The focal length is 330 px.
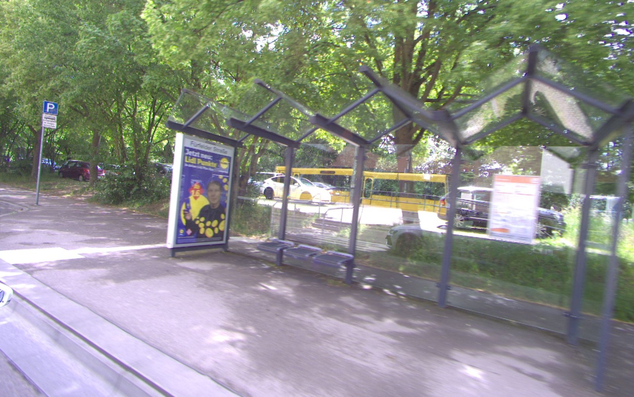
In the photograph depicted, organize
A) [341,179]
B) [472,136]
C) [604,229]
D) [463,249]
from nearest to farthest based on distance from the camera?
[472,136] → [463,249] → [604,229] → [341,179]

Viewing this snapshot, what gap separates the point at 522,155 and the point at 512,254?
270 cm

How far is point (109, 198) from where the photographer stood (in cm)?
1414

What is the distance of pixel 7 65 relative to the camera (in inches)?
459

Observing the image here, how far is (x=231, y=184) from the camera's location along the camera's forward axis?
273 inches

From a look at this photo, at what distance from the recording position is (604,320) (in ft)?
17.0

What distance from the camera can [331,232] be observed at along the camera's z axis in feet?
36.2

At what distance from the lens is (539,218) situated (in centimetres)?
412

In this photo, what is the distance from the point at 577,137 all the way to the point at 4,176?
1300 inches

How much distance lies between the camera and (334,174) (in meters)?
31.8

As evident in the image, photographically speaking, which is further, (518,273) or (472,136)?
(518,273)

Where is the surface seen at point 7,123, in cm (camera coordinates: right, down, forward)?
(-2180, -565, 2281)

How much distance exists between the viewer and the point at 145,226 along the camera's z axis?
952 centimetres

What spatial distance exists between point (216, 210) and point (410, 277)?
4.21m

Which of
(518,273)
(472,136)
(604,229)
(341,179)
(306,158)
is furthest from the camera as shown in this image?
(306,158)

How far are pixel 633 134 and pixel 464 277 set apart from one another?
15.9 feet

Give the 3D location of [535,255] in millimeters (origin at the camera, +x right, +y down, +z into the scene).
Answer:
(5019, 1081, 7552)

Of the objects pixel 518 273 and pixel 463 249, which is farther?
pixel 463 249

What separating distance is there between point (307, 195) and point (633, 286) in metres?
14.7

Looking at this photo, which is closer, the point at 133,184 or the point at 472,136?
the point at 472,136

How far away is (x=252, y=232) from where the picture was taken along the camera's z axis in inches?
394

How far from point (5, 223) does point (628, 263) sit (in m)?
14.4

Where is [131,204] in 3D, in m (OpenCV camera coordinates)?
(-8.28, -0.13, 14.41)
